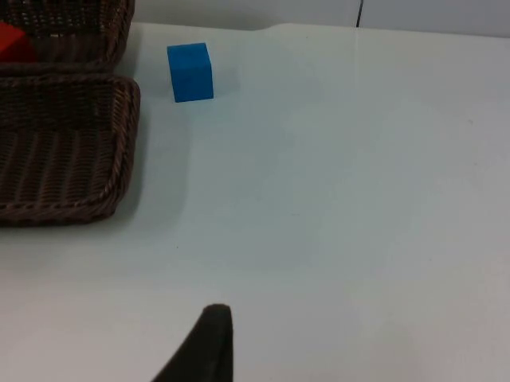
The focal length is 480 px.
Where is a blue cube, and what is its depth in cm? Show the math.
Location: (190, 73)
Opposite edges: (187, 44), (194, 100)
Size in pixels = sqrt((194 - 187)^2 + (100 - 44)^2) = 56 px
Real size ≈ 6.8 cm
Depth = focal length * real size / size in pixels = 480 * 6.8 / 56 = 58.3 cm
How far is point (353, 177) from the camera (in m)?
0.530
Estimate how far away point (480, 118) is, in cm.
59.7
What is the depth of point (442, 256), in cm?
46.4
